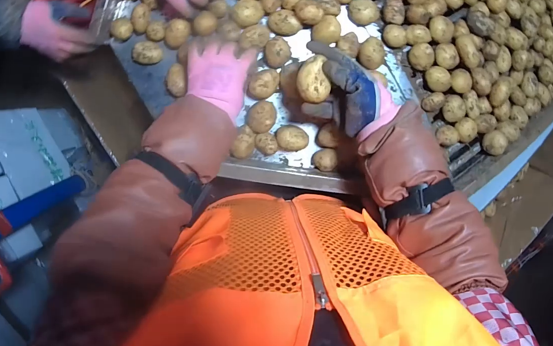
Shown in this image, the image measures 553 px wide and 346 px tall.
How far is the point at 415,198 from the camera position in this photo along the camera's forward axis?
35.0 cm

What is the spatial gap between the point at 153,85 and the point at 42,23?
0.234 metres

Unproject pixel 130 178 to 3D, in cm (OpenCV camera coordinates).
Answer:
(-15.7, 0.8, 31.1)

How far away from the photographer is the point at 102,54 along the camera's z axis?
75.4 centimetres

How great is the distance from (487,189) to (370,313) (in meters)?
0.488

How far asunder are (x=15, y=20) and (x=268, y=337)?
515mm

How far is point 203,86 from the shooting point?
41.3 centimetres

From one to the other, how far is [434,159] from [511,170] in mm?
335

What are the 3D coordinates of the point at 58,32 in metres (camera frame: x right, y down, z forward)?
(-0.328, -0.206, 0.349)

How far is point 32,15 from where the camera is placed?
1.051 feet

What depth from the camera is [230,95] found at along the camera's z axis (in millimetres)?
414

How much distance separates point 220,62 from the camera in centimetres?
41.5

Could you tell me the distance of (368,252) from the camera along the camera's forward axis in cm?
28.6

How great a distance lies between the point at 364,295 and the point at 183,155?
24.7 cm

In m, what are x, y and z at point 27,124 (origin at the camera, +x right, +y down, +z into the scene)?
(-0.878, -0.148, 0.831)

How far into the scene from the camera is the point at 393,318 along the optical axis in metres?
0.190

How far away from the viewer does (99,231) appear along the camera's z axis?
0.261 metres
